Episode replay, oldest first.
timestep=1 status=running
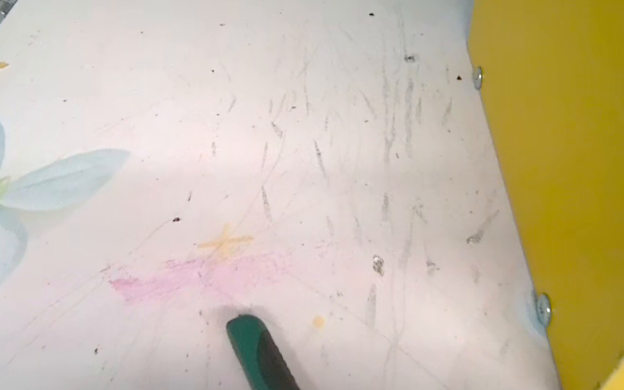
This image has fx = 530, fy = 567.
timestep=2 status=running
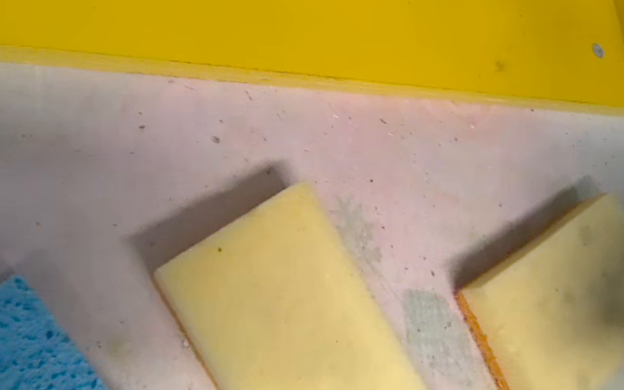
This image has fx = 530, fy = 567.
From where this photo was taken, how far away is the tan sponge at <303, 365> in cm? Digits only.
20.2

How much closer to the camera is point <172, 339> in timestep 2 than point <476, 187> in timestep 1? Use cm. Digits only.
3.4

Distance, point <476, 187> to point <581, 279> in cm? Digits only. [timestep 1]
8.1

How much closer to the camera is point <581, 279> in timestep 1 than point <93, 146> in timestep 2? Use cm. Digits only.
4.4

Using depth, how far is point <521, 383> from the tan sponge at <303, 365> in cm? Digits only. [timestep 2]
10.8

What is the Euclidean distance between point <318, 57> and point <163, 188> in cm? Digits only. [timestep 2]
9.1

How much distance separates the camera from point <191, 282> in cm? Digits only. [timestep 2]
19.1

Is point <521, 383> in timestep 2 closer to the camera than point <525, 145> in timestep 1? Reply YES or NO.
NO.

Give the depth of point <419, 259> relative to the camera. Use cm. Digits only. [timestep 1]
21.7

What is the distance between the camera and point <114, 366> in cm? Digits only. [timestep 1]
19.7

